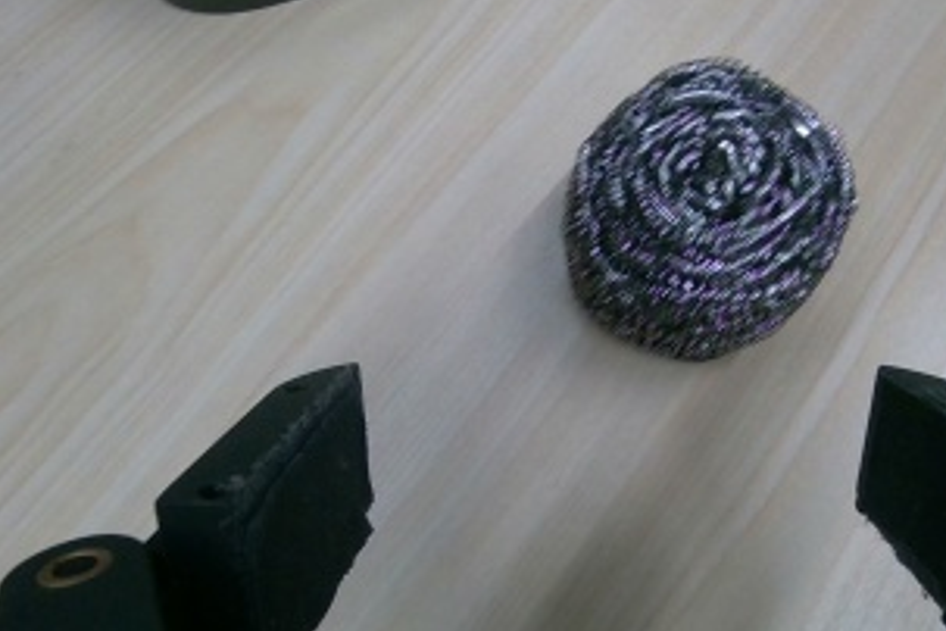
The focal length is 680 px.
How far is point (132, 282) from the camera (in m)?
0.175
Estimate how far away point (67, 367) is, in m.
0.168
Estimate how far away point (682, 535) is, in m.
0.149
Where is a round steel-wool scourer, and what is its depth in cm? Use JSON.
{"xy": [710, 207], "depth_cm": 12.8}
